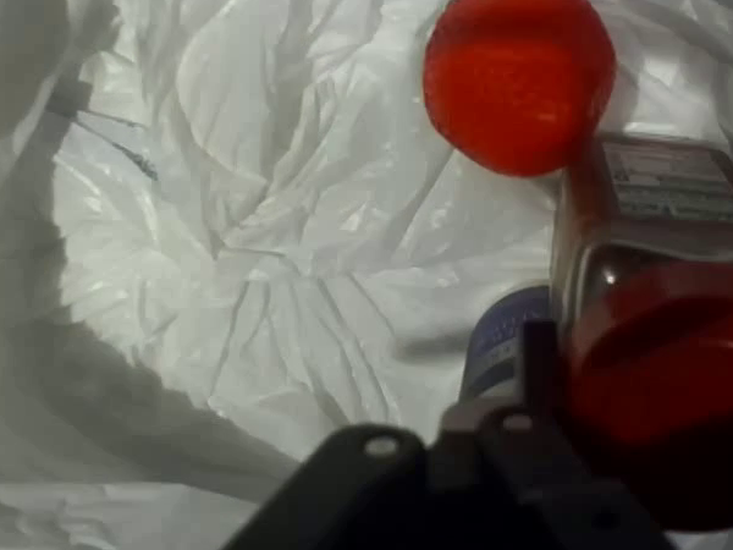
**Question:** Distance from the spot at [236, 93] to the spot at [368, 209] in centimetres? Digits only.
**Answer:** 4.3

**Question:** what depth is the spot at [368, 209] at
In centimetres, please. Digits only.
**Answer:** 23.4

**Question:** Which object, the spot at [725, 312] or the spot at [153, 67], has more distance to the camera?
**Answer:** spot at [153, 67]

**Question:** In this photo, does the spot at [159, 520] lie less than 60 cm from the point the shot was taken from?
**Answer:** Yes.

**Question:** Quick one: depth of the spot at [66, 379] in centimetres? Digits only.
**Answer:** 27.0

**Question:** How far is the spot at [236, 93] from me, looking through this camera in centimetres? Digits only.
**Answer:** 22.9

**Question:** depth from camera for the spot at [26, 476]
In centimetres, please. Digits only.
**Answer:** 22.0

